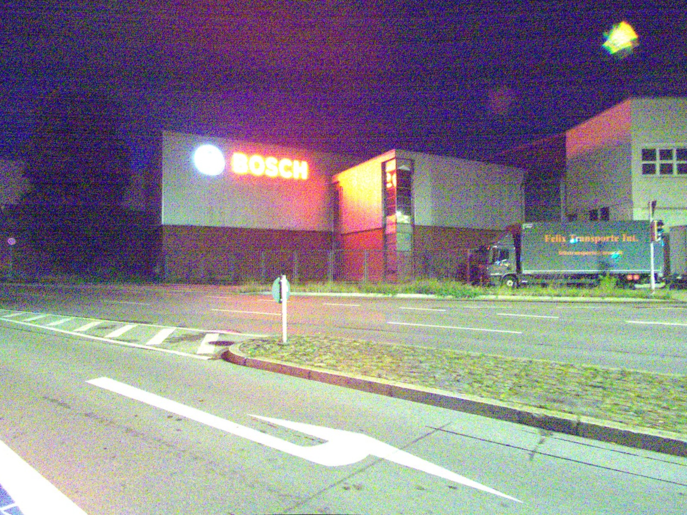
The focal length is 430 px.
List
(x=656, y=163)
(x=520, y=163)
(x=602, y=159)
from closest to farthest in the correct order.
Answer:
(x=602, y=159)
(x=656, y=163)
(x=520, y=163)

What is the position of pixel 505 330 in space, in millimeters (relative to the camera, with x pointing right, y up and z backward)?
(3407, -1500, -9315)

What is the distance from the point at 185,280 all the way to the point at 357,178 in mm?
16186

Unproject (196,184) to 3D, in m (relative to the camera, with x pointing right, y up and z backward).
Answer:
(-11.93, 5.73, -33.90)

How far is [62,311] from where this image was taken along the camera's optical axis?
13.0 meters

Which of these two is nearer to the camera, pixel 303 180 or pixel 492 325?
pixel 492 325

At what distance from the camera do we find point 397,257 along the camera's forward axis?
1244 inches

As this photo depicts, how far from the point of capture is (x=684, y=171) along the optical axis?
3338cm

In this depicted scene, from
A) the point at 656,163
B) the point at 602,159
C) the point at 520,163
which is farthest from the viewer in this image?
the point at 520,163

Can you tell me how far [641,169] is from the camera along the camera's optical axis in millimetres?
27762

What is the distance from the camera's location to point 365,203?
34737 millimetres

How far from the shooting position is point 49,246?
36.4 meters

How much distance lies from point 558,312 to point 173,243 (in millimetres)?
28132

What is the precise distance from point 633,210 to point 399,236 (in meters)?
14.4

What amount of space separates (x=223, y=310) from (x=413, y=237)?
69.6 ft

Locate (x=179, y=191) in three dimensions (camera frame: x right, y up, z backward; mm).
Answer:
(-13048, 5141, -33213)

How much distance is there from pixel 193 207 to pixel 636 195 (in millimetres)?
30682

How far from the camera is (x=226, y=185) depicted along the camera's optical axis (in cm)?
3516

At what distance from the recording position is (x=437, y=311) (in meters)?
13.0

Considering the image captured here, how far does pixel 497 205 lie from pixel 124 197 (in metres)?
33.0

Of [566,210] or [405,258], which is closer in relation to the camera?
[405,258]

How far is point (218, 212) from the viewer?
3467 cm

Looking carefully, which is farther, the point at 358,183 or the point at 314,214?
the point at 314,214
